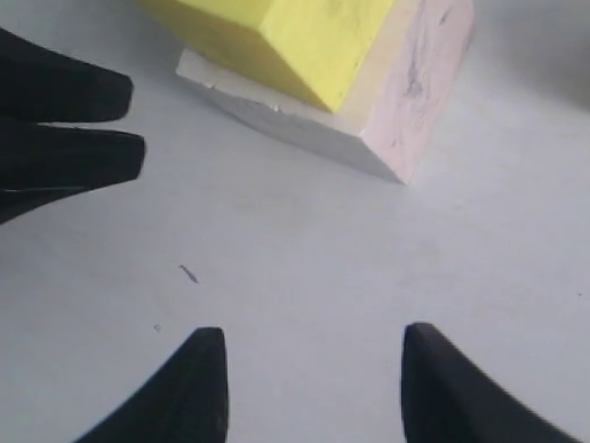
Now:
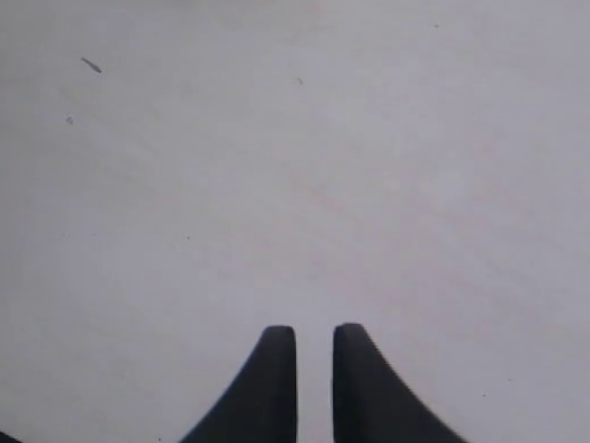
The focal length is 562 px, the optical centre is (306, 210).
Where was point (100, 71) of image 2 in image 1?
[196, 281]
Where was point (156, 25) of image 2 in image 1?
[259, 243]
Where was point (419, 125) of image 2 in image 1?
[555, 408]
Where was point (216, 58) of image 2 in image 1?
[319, 288]
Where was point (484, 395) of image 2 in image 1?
out of view
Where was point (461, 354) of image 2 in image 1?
out of view
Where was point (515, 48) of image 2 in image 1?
out of view
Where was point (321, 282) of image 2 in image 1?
out of view
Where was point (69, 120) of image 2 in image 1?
[157, 328]
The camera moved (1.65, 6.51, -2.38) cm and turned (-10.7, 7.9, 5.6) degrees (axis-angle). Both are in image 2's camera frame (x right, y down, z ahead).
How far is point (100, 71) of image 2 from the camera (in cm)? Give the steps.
In image 1: (196, 281)
Lens distortion: small
Corrected for the turn = (196, 281) rotated by (10.7, -7.9, -5.6) degrees = (117, 191)
Disparity in y = 191 - 71 = 120 px
Pixels from centre = 191 - 210 = -19 px
Depth = (focal length * move down - pixels from centre * move ahead) / disparity = (562 * 6.51 - (-19) * (-2.38)) / 120 = (3658.62 - 45.22) / 120 = 3613.4 / 120 = 30.1 cm
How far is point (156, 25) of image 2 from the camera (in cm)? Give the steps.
In image 1: (259, 243)
Lens distortion: small
Corrected for the turn = (259, 243) rotated by (10.7, -7.9, -5.6) degrees = (177, 146)
Disparity in y = 146 - 25 = 121 px
Pixels from centre = 146 - 210 = -64 px
Depth = (focal length * move down - pixels from centre * move ahead) / disparity = (562 * 6.51 - (-64) * (-2.38)) / 121 = (3658.62 - 152.32) / 121 = 3506.3 / 121 = 29.0 cm
